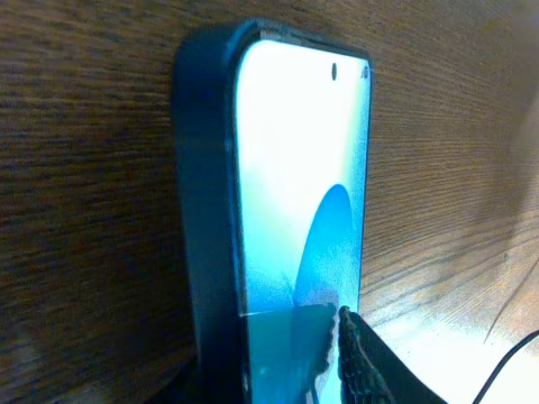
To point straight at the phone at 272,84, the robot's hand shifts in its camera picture up.
